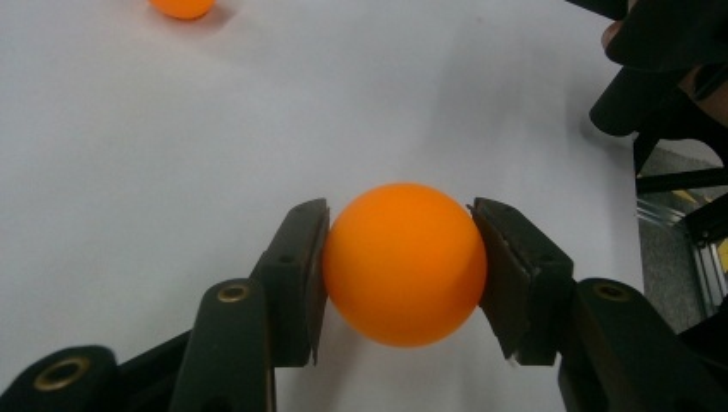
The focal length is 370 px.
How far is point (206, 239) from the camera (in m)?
0.135
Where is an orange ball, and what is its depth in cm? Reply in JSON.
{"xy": [404, 261], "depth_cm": 6.7}
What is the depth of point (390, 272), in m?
0.067
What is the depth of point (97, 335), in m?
0.112
